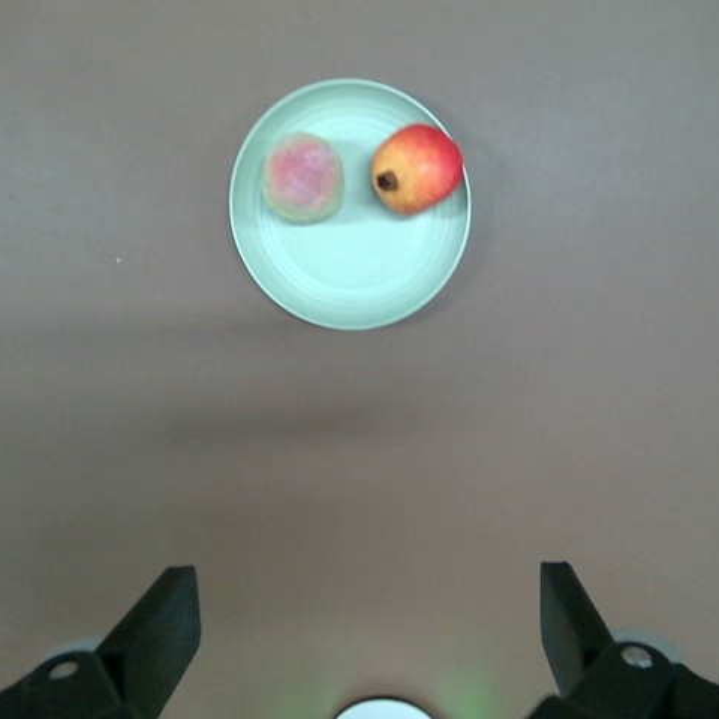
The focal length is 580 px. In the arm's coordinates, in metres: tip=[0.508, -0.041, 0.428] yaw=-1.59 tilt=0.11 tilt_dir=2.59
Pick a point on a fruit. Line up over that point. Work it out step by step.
Fruit: at (420, 164)
Where the gripper would land: (417, 330)
Error right in the image: about 0.006 m
Error up in the image: about 0.152 m
Image right, in the arm's axes = (cos(yaw), sin(yaw)) = (cos(-1.59), sin(-1.59)) = (-0.019, -1.000)
Image up, in the arm's axes = (-sin(yaw), cos(yaw)) = (1.000, -0.019)
Move = error right * image right + error up * image up = 0.006 * (-0.019, -1.000) + 0.152 * (1.000, -0.019) = (0.152, -0.009) m
Target = tip + move = (0.508, -0.041) + (0.152, -0.009) = (0.660, -0.050) m
Length of the move = sqrt(0.152^2 + (-0.009)^2) = 0.152 m
Lined up before the move (within 0.02 m)? 0.152 >= 0.02, so no
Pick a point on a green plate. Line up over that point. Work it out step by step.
Green plate: at (363, 268)
Where the gripper would land: (417, 330)
Error right in the image: about -0.052 m
Error up in the image: about 0.063 m
Image right, in the arm's axes = (cos(yaw), sin(yaw)) = (cos(-1.59), sin(-1.59)) = (-0.019, -1.000)
Image up, in the arm's axes = (-sin(yaw), cos(yaw)) = (1.000, -0.019)
Move = error right * image right + error up * image up = -0.052 * (-0.019, -1.000) + 0.063 * (1.000, -0.019) = (0.064, 0.051) m
Target = tip + move = (0.508, -0.041) + (0.064, 0.051) = (0.572, 0.010) m
Length of the move = sqrt(0.064^2 + 0.051^2) = 0.082 m
Lined up before the move (within 0.02 m)? 0.082 >= 0.02, so no
